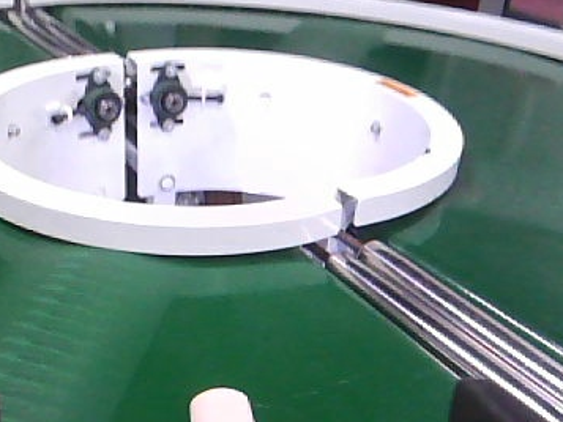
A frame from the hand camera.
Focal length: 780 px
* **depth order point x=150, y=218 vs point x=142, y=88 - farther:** point x=142, y=88
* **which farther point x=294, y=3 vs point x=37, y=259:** point x=294, y=3
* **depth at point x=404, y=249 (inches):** 32
